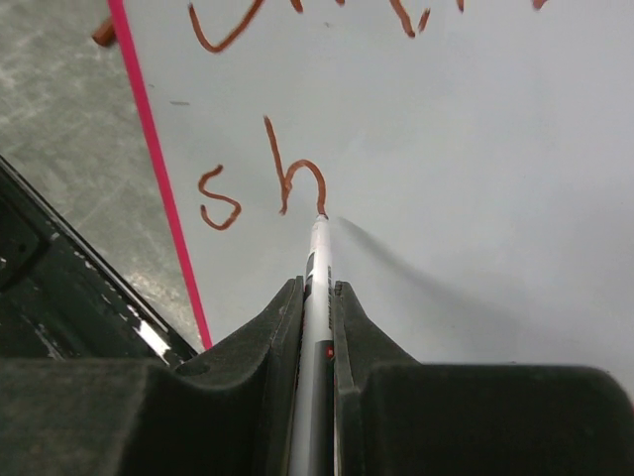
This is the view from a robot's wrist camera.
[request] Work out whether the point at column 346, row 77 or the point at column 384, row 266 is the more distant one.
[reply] the point at column 384, row 266
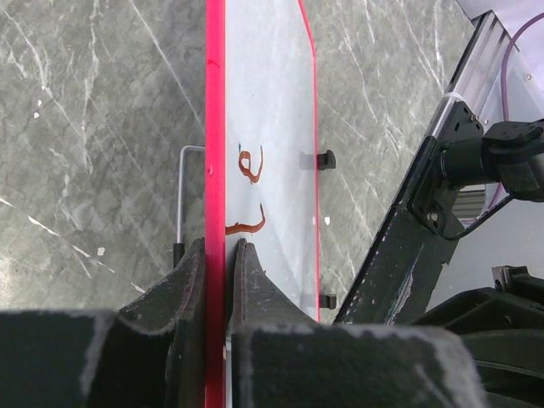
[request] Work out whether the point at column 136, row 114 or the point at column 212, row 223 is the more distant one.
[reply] the point at column 136, row 114
